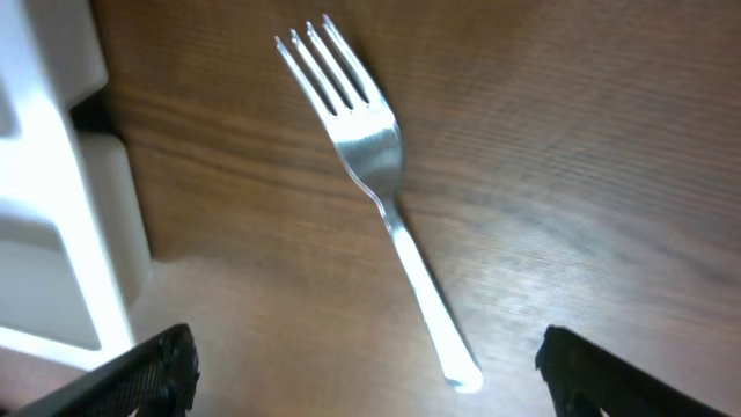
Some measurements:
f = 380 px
From fingertips to the fork, what's the distance, in mm? No need to be exact. Return JSON.
=> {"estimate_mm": 86}
